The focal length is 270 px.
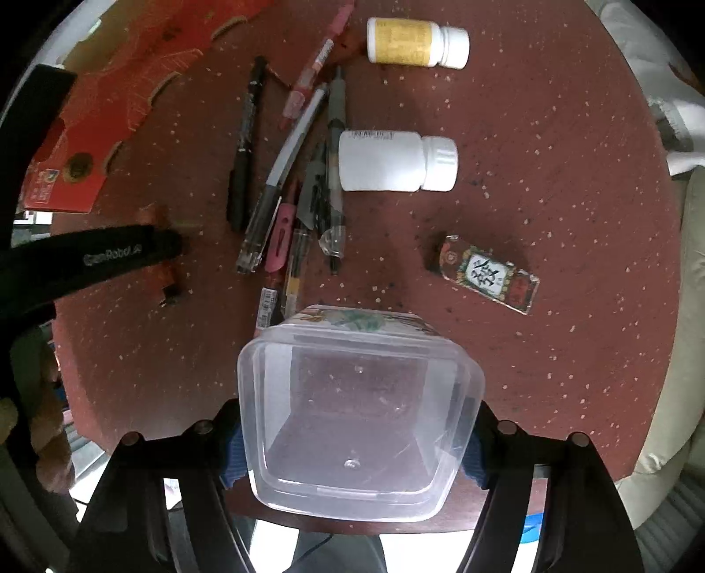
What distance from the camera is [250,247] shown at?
0.181 meters

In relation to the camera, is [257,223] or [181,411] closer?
[257,223]

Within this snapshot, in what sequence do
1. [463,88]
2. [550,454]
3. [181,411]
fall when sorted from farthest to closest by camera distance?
[181,411] > [463,88] > [550,454]

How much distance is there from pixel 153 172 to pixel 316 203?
0.174 meters

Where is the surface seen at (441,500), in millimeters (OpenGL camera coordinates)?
(29, -66, -69)

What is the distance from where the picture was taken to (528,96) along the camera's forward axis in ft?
0.525

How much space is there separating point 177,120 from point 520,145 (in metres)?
0.312

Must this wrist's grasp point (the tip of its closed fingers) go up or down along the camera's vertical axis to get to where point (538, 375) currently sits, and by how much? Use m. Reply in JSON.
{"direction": "down", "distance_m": 0.030}

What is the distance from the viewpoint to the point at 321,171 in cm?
18.0

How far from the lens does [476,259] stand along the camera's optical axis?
18.4 cm

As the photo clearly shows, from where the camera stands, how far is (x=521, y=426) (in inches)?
7.97

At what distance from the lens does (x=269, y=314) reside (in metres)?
0.194

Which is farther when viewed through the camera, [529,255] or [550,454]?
[529,255]

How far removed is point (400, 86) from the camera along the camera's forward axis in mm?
168

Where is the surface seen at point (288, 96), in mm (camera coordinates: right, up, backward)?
(-55, 168, -173)

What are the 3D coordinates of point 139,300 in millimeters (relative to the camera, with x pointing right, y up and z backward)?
(-208, 0, -201)

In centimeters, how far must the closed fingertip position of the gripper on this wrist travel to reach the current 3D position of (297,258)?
10.0

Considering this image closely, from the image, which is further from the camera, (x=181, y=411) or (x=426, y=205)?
(x=181, y=411)

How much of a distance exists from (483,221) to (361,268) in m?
0.098

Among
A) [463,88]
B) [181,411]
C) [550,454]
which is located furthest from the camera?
[181,411]

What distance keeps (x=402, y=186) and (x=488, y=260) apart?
84 millimetres

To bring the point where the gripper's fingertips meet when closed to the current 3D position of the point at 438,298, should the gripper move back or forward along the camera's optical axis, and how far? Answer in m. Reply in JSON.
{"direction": "forward", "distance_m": 0.060}

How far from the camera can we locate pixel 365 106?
17.2cm

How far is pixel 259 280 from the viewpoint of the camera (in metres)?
0.194

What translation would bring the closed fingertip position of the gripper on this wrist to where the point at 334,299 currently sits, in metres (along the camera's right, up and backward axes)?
(-0.016, 0.037, -0.064)

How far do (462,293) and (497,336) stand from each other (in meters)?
0.047

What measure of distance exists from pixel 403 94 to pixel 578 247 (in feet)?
0.649
